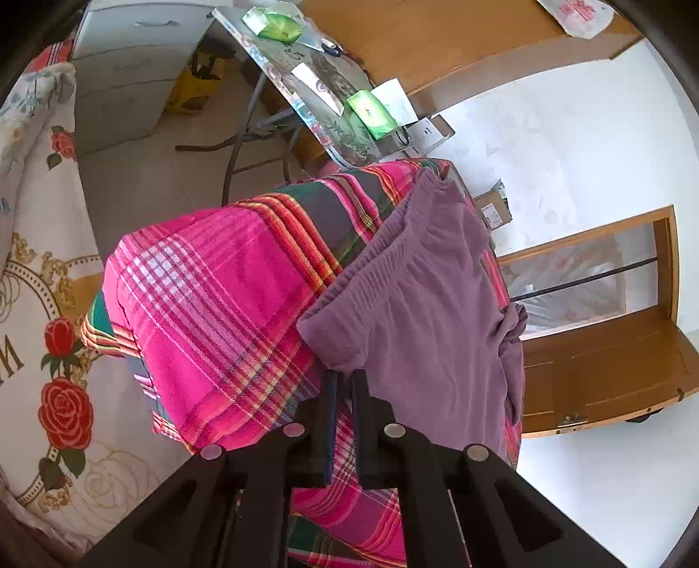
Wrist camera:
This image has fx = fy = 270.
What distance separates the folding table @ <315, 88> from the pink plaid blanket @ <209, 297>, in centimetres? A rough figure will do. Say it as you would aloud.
Fifty-five centimetres.
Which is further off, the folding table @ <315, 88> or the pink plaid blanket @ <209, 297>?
The folding table.
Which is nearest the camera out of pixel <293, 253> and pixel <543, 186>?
Pixel <293, 253>.
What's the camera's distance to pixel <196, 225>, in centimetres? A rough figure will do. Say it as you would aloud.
Eleven centimetres.
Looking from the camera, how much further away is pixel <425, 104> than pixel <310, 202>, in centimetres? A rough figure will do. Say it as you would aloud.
Eighty-six centimetres.
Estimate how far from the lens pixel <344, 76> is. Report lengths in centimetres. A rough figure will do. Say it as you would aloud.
Fifty-seven centimetres.
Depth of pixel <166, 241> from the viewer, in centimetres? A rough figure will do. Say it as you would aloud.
Nine centimetres.
